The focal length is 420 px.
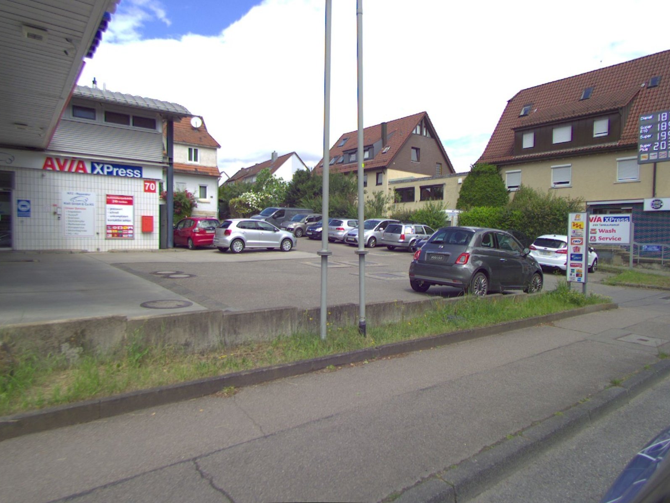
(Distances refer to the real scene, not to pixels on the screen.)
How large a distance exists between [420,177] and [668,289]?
25.3 meters

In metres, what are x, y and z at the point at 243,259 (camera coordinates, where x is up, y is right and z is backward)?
(-0.28, -3.25, -14.59)

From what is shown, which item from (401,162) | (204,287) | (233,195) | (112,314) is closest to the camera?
(112,314)

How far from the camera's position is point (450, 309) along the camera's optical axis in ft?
22.9

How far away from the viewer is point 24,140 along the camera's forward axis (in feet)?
46.3

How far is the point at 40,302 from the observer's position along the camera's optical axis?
217 inches

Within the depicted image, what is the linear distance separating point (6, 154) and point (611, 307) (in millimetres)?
19152

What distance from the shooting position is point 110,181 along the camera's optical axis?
16720mm

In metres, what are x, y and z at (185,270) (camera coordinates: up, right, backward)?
(-0.45, -3.60, -9.86)

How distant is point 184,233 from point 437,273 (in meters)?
14.5

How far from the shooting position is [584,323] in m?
7.55

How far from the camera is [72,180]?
1585cm

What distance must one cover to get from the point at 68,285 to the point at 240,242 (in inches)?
420

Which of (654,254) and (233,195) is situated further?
(233,195)

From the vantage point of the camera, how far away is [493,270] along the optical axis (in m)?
8.64

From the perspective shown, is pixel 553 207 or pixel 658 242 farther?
pixel 658 242

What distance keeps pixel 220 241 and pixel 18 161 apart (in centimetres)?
776

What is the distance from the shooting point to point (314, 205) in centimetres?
3360

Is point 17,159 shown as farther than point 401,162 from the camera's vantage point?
No

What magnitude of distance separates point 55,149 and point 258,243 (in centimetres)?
858

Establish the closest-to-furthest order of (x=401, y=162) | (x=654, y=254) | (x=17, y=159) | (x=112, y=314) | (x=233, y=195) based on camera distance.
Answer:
(x=112, y=314) < (x=17, y=159) < (x=654, y=254) < (x=233, y=195) < (x=401, y=162)

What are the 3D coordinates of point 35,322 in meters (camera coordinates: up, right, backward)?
(-0.74, -3.26, -4.39)

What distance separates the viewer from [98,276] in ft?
27.7
